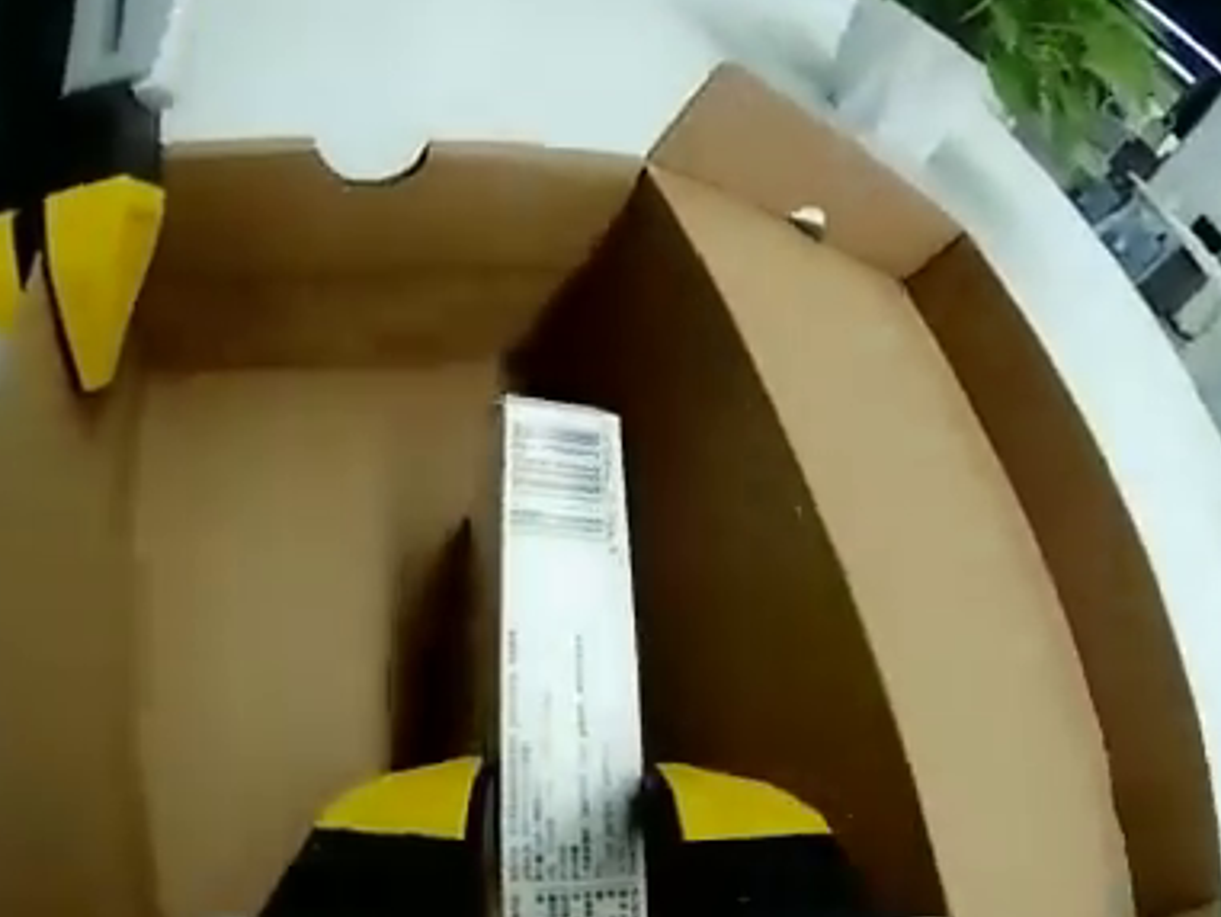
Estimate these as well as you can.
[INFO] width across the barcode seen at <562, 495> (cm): 2
